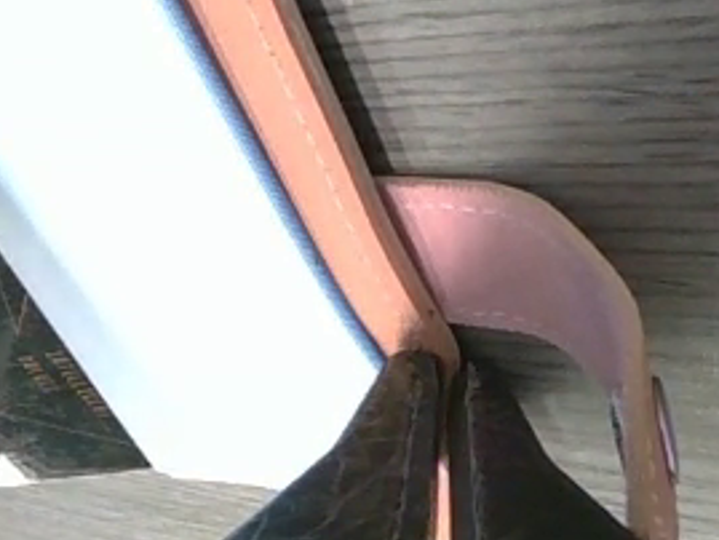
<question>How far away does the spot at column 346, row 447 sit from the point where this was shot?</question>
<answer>4.3 in</answer>
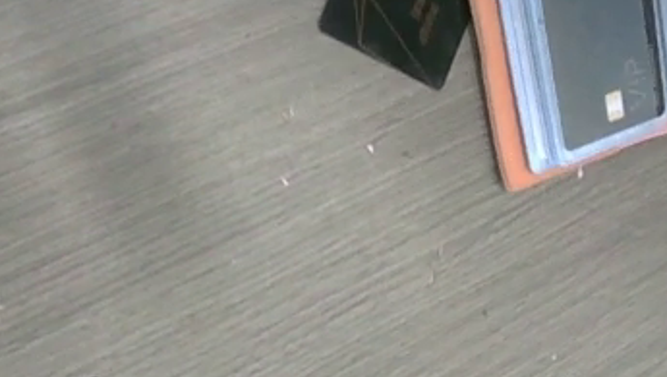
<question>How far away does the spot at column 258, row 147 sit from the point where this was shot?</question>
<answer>11.4 in</answer>
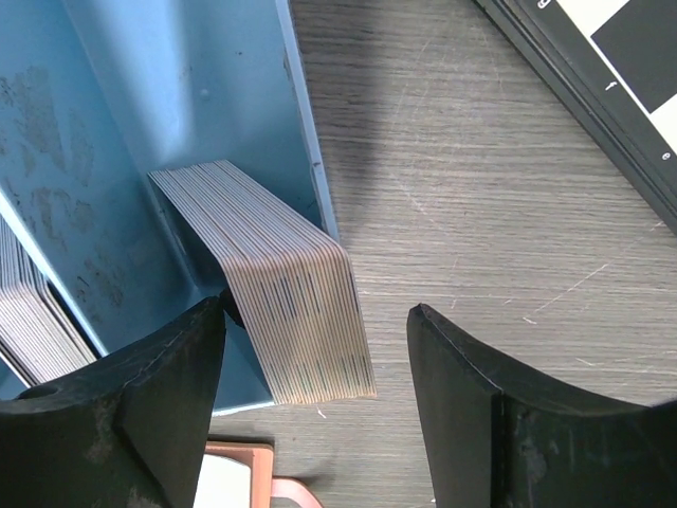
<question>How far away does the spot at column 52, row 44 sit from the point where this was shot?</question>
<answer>5.1 in</answer>
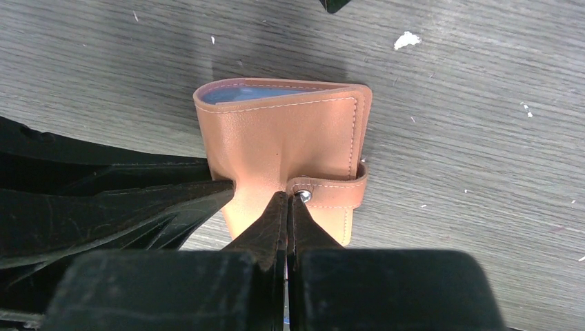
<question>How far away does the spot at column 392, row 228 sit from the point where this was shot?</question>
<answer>7.5 in</answer>
